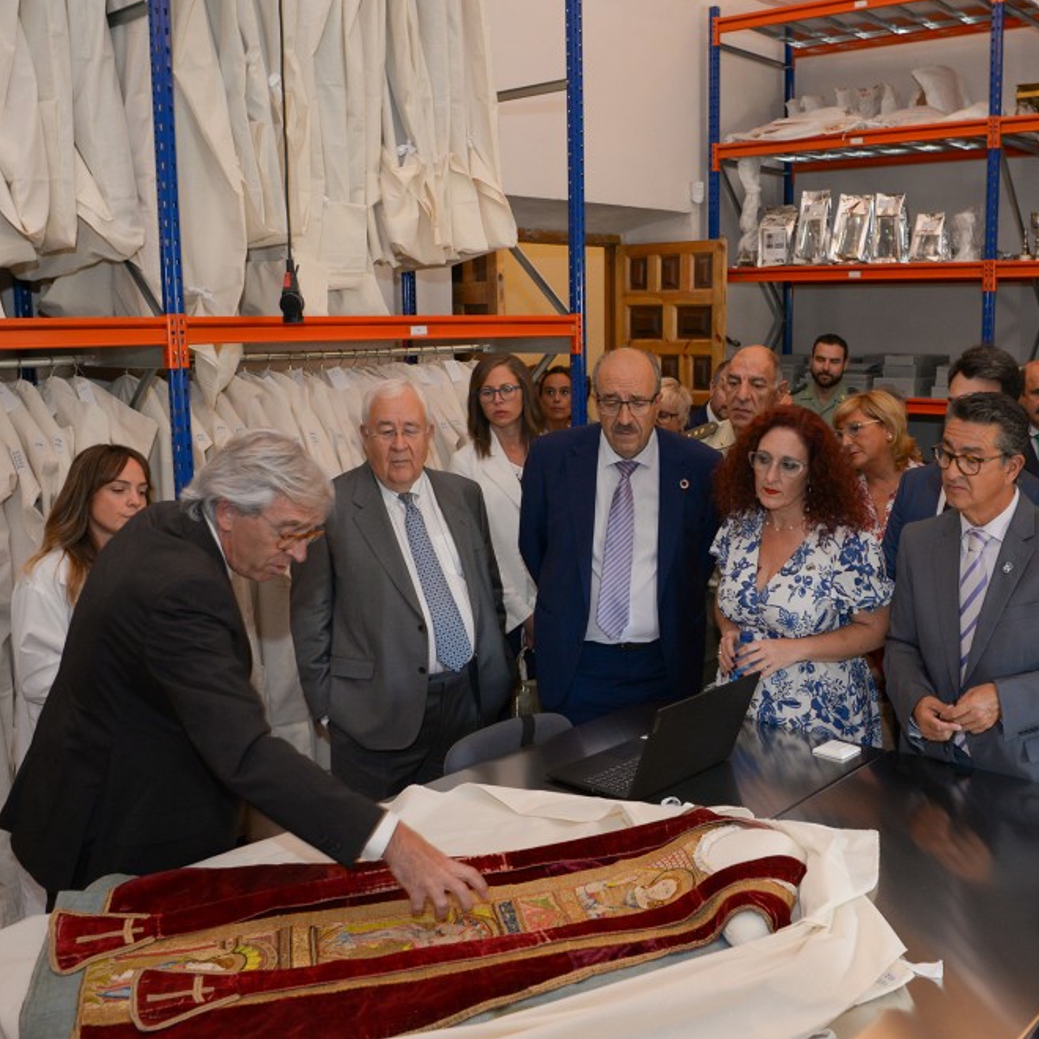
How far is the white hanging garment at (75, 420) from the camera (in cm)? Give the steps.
Edges: (52, 376), (85, 448)
Physical size ≈ 22.0 cm
Apparent size = √((85 - 52)² + (448 - 376)²) = 79 px
Focal length ≈ 1230 px
Depth = focal length × physical size / apparent size = 1230 × 22.0 / 79 = 342.5 cm
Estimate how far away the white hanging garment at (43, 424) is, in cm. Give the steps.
Edges: (14, 380), (66, 475)
Physical size ≈ 29.4 cm
Apparent size = √((66 - 14)² + (475 - 380)²) = 108 px
Depth = focal length × physical size / apparent size = 1230 × 29.4 / 108 = 334.8 cm
